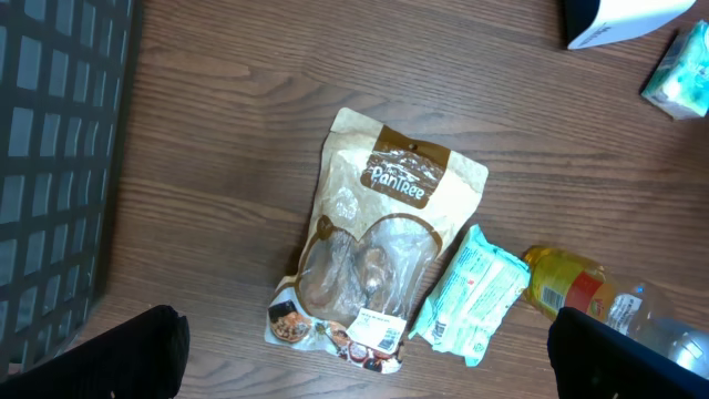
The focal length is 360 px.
Distance of the spot at (521,91) from the lens? Give it in m. Use a full sentence.
Answer:
The spot at (521,91) appears at a camera distance of 0.353 m.
How far away does the spot at (386,21) sit from the point where this was shot? Give it in m. Use a full sentence.
Answer:
Along the camera's viewing axis, the spot at (386,21) is 0.338 m out.
What's the spatial distance between the spot at (146,321) and the spot at (386,21)? Give it in m. Use a full sentence.
Answer:
A straight line from the spot at (146,321) to the spot at (386,21) would be 0.332 m long.
Checking: how far is the spot at (249,166) from my camera right now? Give it in m. Use a full sentence.
Answer:
From the lens, the spot at (249,166) is about 0.340 m away.
